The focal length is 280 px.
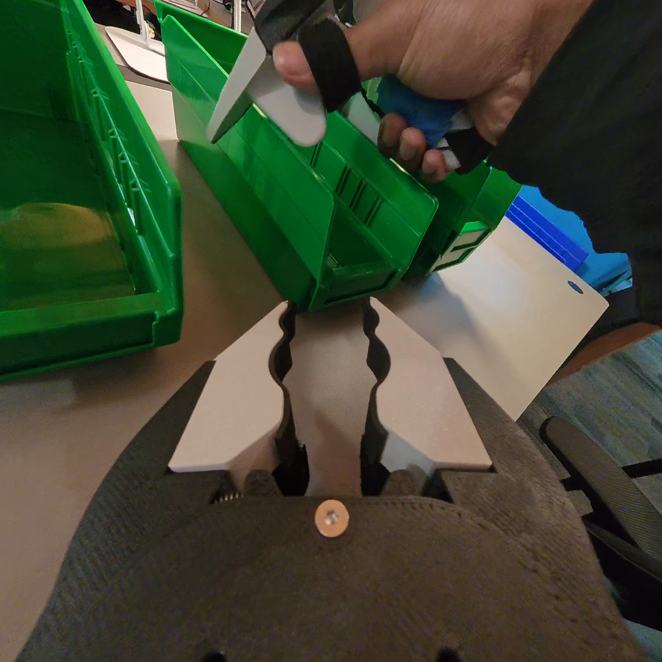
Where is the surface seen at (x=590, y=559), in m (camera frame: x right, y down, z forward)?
(0.045, 0.040, 0.048)

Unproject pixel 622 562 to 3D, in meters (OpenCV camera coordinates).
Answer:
(0.304, 0.242, 0.289)

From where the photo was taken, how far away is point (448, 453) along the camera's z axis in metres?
0.065

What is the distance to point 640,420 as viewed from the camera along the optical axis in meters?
2.088

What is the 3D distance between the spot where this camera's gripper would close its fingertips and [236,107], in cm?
13.3

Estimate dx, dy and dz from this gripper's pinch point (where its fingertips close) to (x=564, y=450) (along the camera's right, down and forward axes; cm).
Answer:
(32.1, 18.0, 23.0)

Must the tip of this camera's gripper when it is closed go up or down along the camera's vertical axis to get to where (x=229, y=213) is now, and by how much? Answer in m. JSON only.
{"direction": "up", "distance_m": 0.094}

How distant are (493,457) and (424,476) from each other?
0.055 ft

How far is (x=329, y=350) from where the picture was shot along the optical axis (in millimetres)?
215

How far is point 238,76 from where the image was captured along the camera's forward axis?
0.158m

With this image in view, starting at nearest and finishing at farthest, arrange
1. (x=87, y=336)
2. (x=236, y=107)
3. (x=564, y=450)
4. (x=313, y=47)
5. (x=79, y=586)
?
(x=79, y=586) → (x=87, y=336) → (x=313, y=47) → (x=236, y=107) → (x=564, y=450)

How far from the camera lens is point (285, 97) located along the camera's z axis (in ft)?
0.533

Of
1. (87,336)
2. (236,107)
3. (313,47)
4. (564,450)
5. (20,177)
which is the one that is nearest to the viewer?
(87,336)

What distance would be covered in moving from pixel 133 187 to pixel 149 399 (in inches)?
4.23

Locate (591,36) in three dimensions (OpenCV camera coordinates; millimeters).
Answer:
(103, -116, 109)

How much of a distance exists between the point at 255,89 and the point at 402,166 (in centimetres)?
10.1

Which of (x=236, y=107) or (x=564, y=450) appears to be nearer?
(x=236, y=107)

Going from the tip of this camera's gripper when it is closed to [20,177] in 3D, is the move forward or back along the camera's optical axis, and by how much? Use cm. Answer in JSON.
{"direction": "forward", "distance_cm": 4.8}

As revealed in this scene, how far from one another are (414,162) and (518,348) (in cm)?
25.2

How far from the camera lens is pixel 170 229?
0.110 metres

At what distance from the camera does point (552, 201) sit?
16.2cm

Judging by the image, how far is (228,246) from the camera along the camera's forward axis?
242 millimetres

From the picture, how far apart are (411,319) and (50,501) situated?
10.57 inches

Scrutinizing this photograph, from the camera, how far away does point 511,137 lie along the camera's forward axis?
0.145 meters

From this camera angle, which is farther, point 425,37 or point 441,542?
point 425,37

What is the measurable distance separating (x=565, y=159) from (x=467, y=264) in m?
0.286

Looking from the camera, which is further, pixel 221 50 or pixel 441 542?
pixel 221 50
